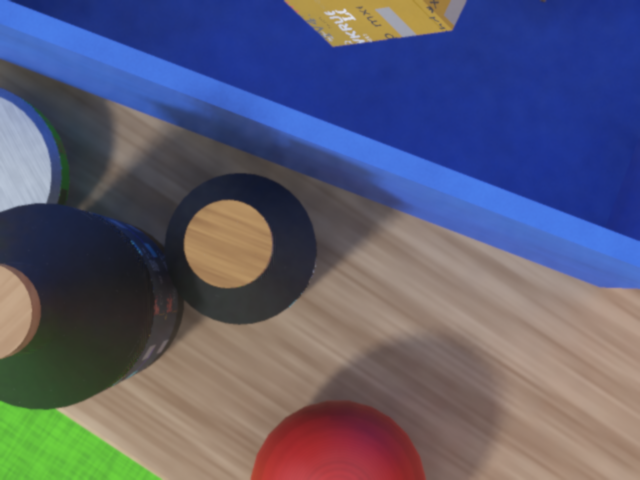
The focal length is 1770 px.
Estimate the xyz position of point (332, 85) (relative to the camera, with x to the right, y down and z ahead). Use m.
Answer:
(0.006, -0.073, 0.834)

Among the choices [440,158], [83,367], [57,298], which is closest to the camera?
[57,298]

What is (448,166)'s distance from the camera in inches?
32.79

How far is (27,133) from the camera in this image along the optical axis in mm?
801

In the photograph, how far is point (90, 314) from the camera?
0.613m

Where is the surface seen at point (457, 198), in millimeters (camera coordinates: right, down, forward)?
(48, -15, 618)

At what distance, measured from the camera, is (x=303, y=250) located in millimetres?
683

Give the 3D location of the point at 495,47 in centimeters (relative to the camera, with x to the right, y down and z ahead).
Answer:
(8.3, -9.1, 83.4)

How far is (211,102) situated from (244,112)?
1.2 cm

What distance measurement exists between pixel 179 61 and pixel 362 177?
16.9 centimetres

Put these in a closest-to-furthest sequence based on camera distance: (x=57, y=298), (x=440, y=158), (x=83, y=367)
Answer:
(x=57, y=298), (x=83, y=367), (x=440, y=158)

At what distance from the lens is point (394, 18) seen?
0.599 m

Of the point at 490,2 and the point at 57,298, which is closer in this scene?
the point at 57,298

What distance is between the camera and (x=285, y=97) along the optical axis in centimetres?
83.4

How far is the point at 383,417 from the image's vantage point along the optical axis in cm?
78.8

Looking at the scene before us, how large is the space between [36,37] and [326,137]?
10.7cm

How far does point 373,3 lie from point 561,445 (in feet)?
1.018

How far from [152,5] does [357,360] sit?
0.194 metres

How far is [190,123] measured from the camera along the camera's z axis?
776 millimetres

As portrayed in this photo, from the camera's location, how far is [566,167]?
0.833m

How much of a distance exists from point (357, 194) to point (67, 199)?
0.450 ft

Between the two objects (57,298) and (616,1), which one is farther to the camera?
(616,1)
